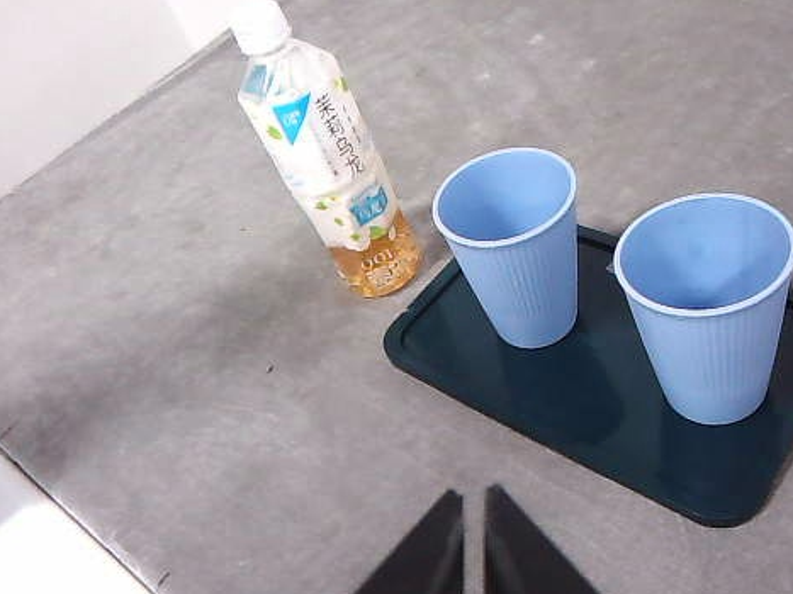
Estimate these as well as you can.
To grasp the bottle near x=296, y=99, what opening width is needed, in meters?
0.062 m, roughly.
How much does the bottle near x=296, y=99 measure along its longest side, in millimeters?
I'd put the bottle near x=296, y=99 at 211 mm.
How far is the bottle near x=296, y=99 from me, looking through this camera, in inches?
Around 17.9 in.
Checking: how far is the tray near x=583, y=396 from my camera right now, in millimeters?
Looks like 457 mm.
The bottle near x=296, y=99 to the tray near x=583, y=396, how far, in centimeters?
Approximately 24.6 cm.
